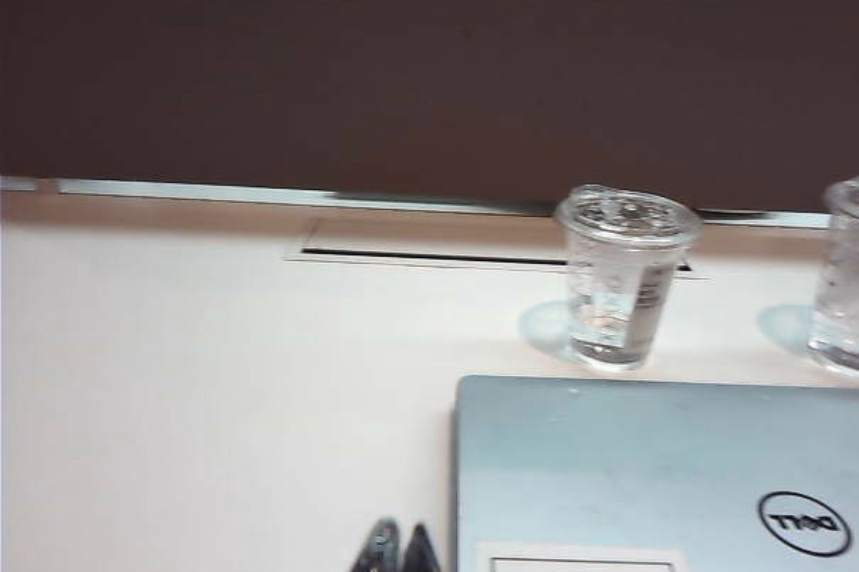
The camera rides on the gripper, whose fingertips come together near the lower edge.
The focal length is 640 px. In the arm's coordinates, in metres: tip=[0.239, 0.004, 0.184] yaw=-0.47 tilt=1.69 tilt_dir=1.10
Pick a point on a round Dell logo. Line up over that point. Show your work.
Round Dell logo: at (800, 520)
Where the gripper would land: below the picture
Offset right in the picture ≈ 0.168 m
Offset up in the picture ≈ 0.170 m
Picture right, in the arm's axes = (cos(yaw), sin(yaw)) = (cos(-0.47), sin(-0.47)) = (0.892, -0.453)
Picture up, in the arm's axes = (-sin(yaw), cos(yaw)) = (0.453, 0.892)
Move = offset right · picture right + offset up · picture up = 0.168 · (0.892, -0.453) + 0.170 · (0.453, 0.892) = (0.227, 0.076) m
Target = tip + move = (0.239, 0.004) + (0.227, 0.076) = (0.466, 0.080) m
Length of the move = √(0.227² + 0.076²) = 0.239 m
Already lined up (within 0.02 m)? 0.239 ≥ 0.02, so no
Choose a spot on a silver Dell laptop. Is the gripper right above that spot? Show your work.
Silver Dell laptop: at (764, 488)
Where the gripper would land: below the picture
Offset right in the picture ≈ 0.160 m
Offset up in the picture ≈ 0.189 m
Picture right, in the arm's axes = (cos(yaw), sin(yaw)) = (cos(-0.47), sin(-0.47)) = (0.892, -0.453)
Picture up, in the arm's axes = (-sin(yaw), cos(yaw)) = (0.453, 0.892)
Move = offset right · picture right + offset up · picture up = 0.160 · (0.892, -0.453) + 0.189 · (0.453, 0.892) = (0.228, 0.096) m
Target = tip + move = (0.239, 0.004) + (0.228, 0.096) = (0.467, 0.100) m
Length of the move = √(0.228² + 0.096²) = 0.247 m
Lined up (within 0.02 m)? 0.247 ≥ 0.02, so no
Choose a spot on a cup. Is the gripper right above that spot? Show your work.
Cup: at (629, 237)
Where the gripper would land: below the picture
Offset right in the picture ≈ 0.109 m
Offset up in the picture ≈ 0.310 m
Picture right, in the arm's axes = (cos(yaw), sin(yaw)) = (cos(-0.47), sin(-0.47)) = (0.892, -0.453)
Picture up, in the arm's axes = (-sin(yaw), cos(yaw)) = (0.453, 0.892)
Move = offset right · picture right + offset up · picture up = 0.109 · (0.892, -0.453) + 0.310 · (0.453, 0.892) = (0.238, 0.227) m
Target = tip + move = (0.239, 0.004) + (0.238, 0.227) = (0.477, 0.231) m
Length of the move = √(0.238² + 0.227²) = 0.329 m
Lined up (within 0.02 m)? 0.329 ≥ 0.02, so no
